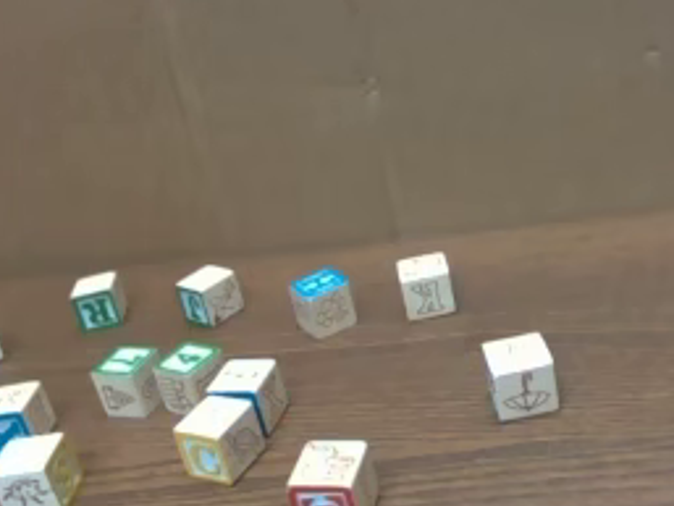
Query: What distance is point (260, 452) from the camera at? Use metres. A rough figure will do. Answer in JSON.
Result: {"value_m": 0.44}
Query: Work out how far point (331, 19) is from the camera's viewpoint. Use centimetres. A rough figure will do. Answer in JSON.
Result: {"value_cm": 60}
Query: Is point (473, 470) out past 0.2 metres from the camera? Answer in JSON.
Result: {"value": true}
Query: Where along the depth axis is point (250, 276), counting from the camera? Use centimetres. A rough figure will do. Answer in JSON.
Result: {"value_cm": 65}
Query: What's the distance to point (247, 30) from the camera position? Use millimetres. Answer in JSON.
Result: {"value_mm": 622}
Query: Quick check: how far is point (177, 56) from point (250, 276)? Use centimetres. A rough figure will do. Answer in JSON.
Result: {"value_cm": 17}
